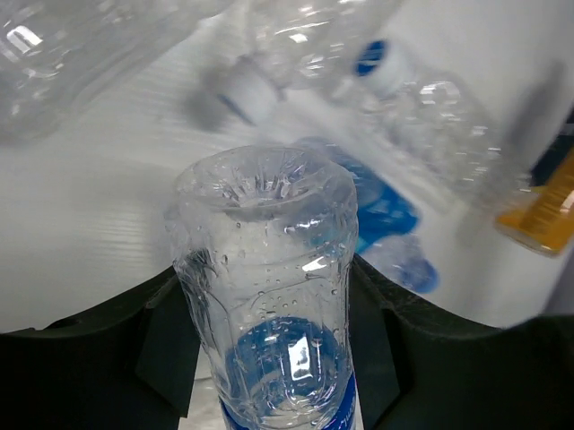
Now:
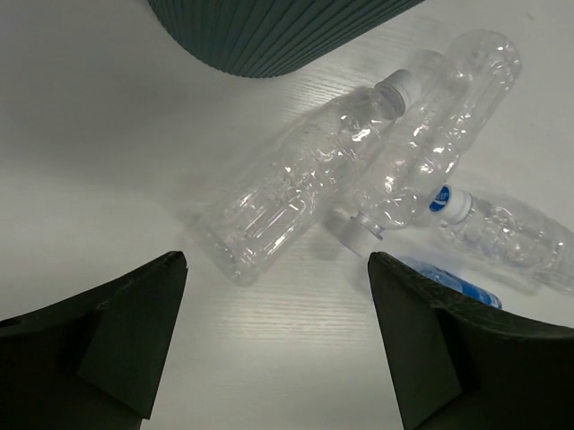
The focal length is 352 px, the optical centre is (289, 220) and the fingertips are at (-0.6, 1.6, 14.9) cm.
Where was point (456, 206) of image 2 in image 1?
[389, 75]
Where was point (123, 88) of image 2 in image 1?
out of view
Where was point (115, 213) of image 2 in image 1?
out of view
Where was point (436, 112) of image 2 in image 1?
out of view
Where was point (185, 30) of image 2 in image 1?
out of view
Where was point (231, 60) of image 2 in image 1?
out of view
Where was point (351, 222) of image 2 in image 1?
[237, 62]
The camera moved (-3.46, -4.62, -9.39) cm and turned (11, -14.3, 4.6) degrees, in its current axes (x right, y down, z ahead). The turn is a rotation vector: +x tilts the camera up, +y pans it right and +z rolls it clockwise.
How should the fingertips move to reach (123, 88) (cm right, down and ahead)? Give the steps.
Match in image 1: out of view, so can't triangulate
Depth by eye ≈ 25.4 cm
Right of the camera = (x − centre x) × depth / focal length = (123 − 289) × 25.4 / 352 = -12.0 cm
Down from the camera = (y − centre y) × depth / focal length = (88 − 220) × 25.4 / 352 = -9.5 cm
Offset = (right, down, depth) − fingertips = (-12.0, -9.5, 25.4) − (-0.6, 1.6, 14.9) = (-11.4, -11.1, 10.5) cm
Is that point where the fingertips would close? no
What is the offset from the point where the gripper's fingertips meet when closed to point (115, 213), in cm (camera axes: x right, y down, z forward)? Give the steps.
Match in image 1: out of view, so can't triangulate
Depth by eye ≈ 26.3 cm
Right of the camera = (x − centre x) × depth / focal length = (115 − 289) × 26.3 / 352 = -13.0 cm
Down from the camera = (y − centre y) × depth / focal length = (213 − 220) × 26.3 / 352 = -0.5 cm
Offset = (right, down, depth) − fingertips = (-13.0, -0.5, 26.3) − (-0.6, 1.6, 14.9) = (-12.4, -2.1, 11.4) cm
Is that point where the fingertips would close? no
